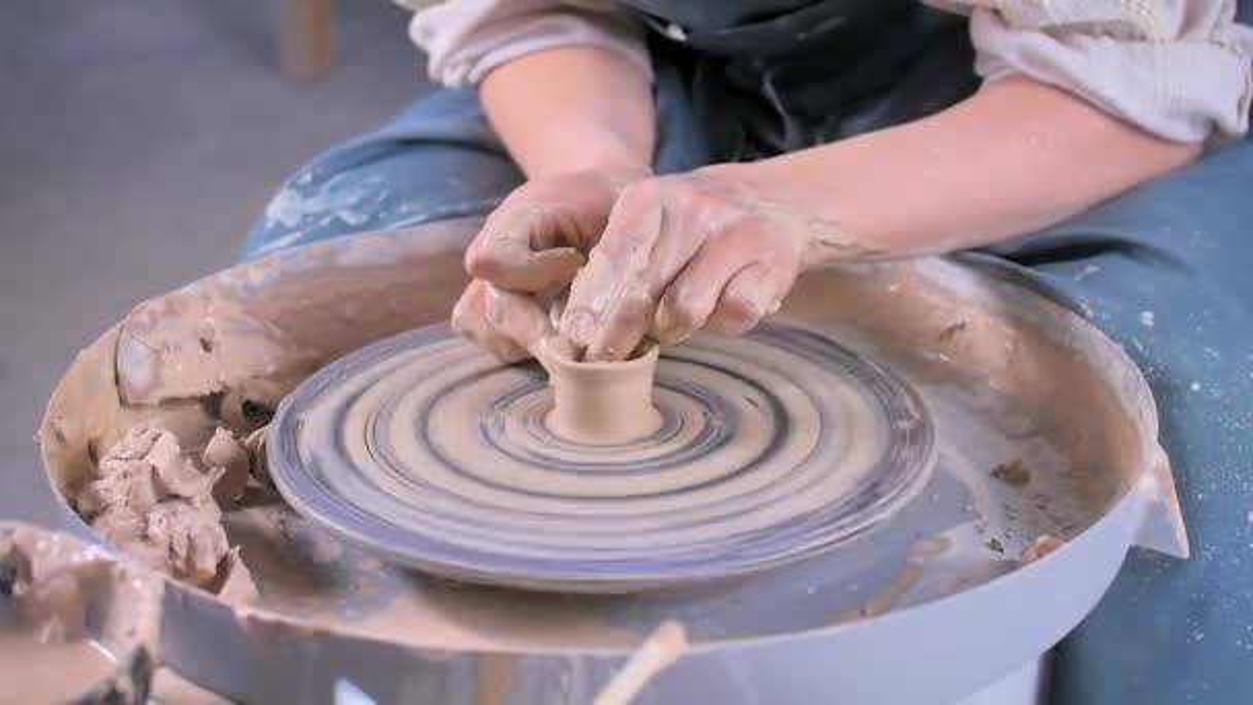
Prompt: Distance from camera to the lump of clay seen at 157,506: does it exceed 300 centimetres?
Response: no

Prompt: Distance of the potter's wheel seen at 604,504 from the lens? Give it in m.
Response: I'd estimate 1.121 metres.

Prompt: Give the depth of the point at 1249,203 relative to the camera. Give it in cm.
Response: I'd estimate 128.7 centimetres.

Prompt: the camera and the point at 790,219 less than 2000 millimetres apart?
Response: yes

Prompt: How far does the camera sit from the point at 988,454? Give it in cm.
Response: The camera is 125.0 centimetres from the point at 988,454.

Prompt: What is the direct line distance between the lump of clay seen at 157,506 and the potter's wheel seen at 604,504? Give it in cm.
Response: My estimate is 20.5 centimetres.

